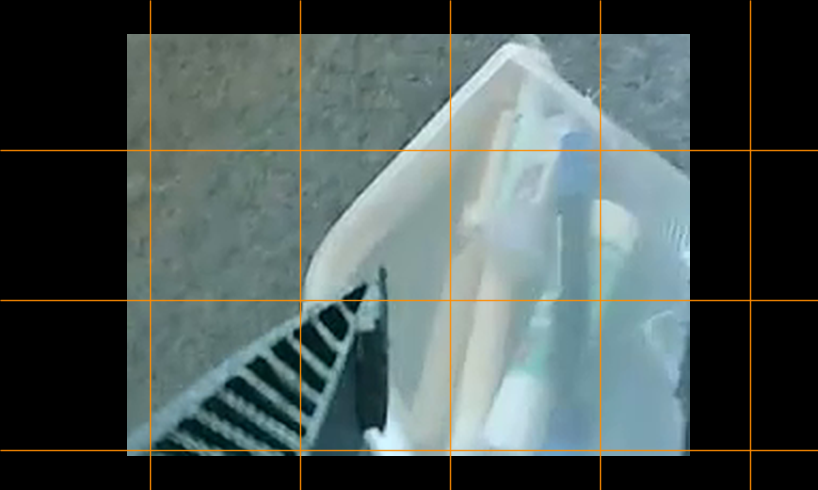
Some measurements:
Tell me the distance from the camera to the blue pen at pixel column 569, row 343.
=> Around 29.9 cm.
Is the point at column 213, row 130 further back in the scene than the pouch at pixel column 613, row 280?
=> yes
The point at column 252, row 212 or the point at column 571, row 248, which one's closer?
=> The point at column 571, row 248 is in front.
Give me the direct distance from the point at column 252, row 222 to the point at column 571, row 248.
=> The distance is about 14.9 cm.
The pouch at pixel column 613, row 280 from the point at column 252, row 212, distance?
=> ~16.8 cm
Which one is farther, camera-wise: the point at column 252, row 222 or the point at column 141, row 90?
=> Farther: the point at column 141, row 90
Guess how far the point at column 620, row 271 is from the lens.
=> That's 29.5 cm.
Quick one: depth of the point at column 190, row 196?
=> The depth is 42.0 cm.
